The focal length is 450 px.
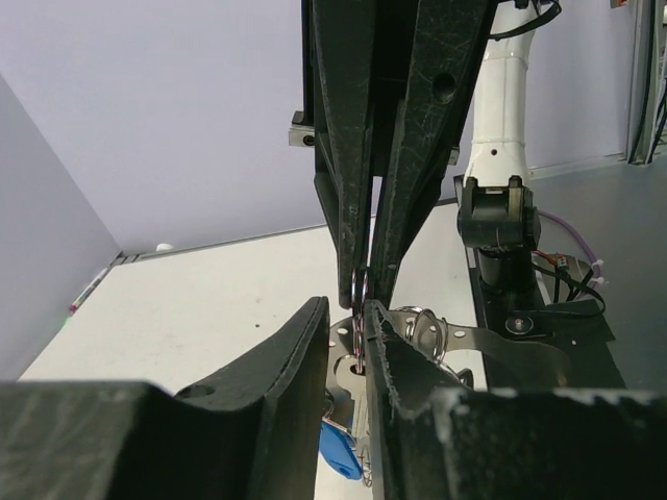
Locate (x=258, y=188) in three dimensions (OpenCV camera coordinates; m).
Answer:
(-0.144, -0.120, 0.891)

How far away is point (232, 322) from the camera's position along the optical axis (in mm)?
682

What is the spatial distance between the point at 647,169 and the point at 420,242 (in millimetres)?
380

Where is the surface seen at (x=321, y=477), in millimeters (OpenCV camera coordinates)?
(-11, 220, 434)

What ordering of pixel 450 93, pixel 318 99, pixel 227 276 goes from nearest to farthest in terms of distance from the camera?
pixel 450 93
pixel 318 99
pixel 227 276

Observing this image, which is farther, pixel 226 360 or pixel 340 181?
pixel 226 360

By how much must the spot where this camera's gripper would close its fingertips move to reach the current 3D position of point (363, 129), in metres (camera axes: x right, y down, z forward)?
(0.006, -0.060, 0.005)

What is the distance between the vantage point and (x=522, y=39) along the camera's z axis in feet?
1.494

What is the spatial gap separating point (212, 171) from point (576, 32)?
0.665m

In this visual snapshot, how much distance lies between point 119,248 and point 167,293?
0.308 m

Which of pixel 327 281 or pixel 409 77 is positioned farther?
pixel 327 281

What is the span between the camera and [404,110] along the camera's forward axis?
152mm

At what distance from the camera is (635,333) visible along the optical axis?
0.452 metres

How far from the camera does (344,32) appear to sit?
147 millimetres

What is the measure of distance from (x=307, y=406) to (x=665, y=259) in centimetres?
59.2

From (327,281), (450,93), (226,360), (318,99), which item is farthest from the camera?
(327,281)

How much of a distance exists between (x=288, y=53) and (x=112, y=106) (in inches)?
13.75

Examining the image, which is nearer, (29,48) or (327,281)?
(327,281)

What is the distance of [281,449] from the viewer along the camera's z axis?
70mm

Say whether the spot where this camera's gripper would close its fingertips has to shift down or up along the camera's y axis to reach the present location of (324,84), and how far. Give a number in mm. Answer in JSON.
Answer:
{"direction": "up", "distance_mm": 74}

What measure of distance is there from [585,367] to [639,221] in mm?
277

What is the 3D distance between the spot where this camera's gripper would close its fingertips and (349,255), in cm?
1.9

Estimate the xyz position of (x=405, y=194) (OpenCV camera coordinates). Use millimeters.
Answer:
(25, -19, 155)

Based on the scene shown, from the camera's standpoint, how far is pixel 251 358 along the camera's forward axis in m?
0.093

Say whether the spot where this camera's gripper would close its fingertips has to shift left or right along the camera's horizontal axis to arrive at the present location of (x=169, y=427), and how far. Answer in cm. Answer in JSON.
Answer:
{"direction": "left", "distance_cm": 1.8}

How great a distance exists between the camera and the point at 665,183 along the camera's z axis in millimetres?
642

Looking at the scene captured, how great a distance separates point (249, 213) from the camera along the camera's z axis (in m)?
0.928
